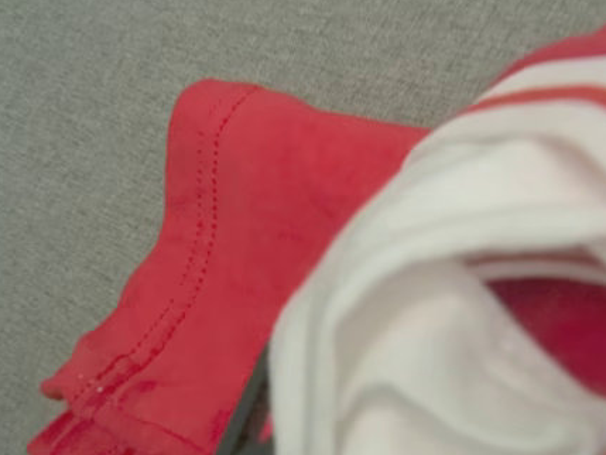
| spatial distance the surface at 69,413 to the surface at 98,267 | 0.045 m |
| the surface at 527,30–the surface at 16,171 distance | 0.167 m |
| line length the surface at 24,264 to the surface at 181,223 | 0.066 m |
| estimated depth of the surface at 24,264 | 0.219 m |
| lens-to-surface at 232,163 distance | 0.177 m |
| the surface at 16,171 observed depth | 0.236 m |
